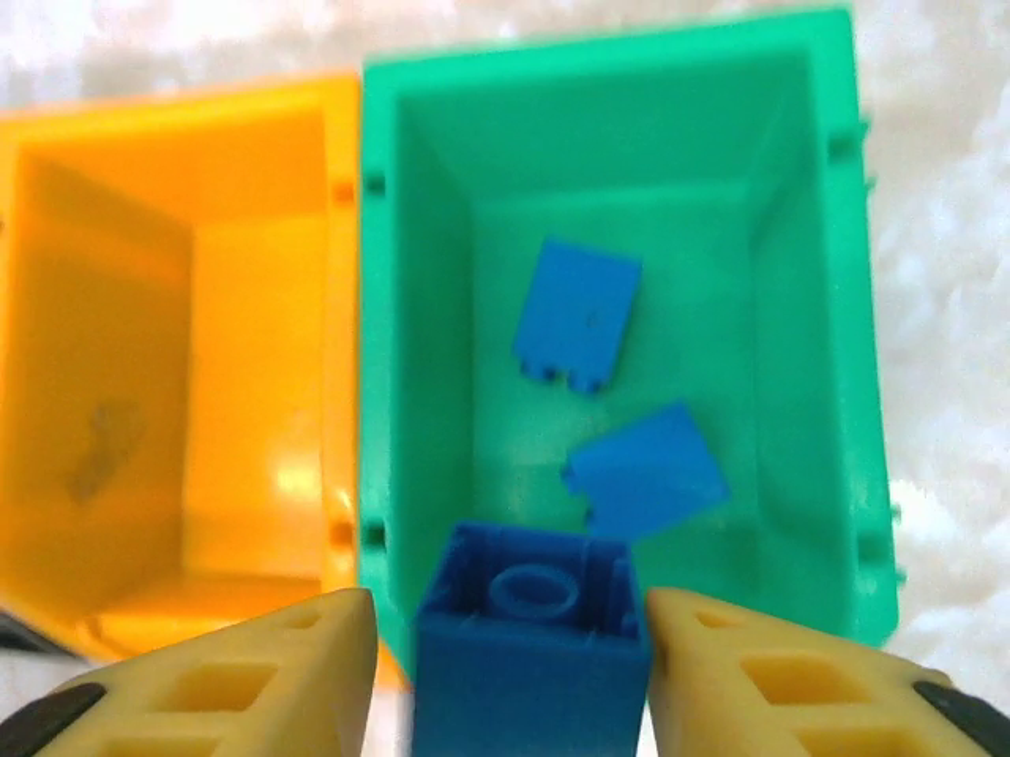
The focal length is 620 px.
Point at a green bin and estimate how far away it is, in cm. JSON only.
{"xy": [789, 237], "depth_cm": 16.4}
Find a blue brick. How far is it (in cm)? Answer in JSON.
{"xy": [532, 671], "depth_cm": 8.4}
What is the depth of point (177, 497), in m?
0.25
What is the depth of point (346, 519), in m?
0.15
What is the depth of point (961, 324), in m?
0.20
